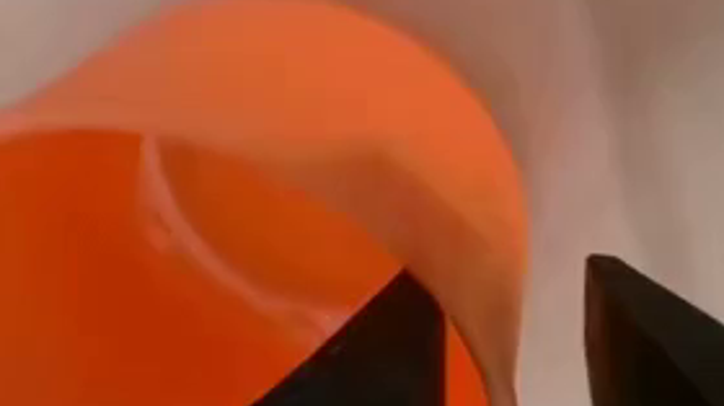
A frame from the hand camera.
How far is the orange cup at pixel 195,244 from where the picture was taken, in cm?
16 centimeters.
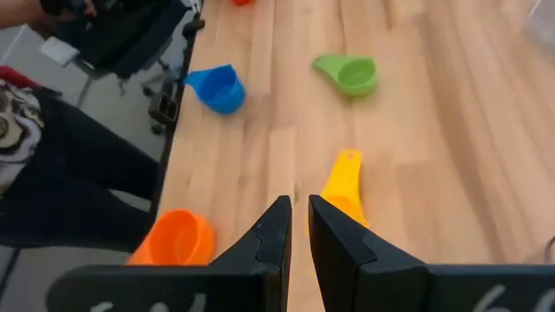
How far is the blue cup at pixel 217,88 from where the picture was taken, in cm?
53 centimeters.
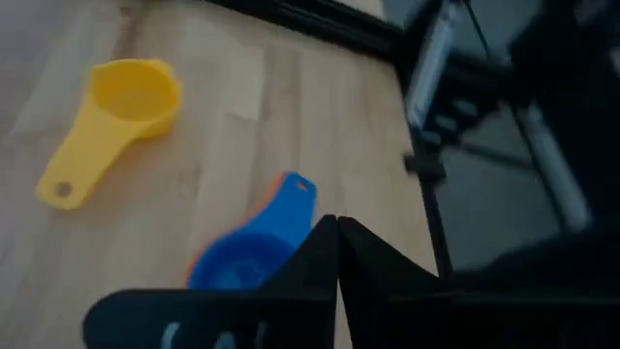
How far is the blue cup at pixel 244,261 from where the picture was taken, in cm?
22 centimeters.
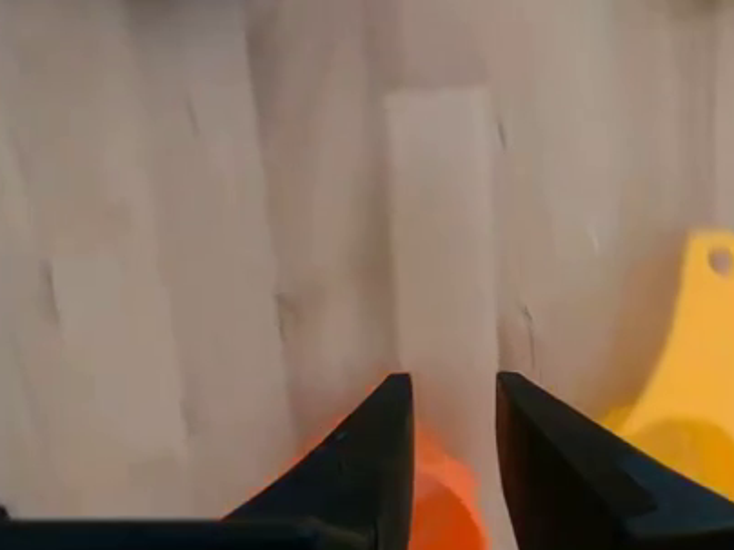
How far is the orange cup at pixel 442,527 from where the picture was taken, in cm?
24 centimeters.
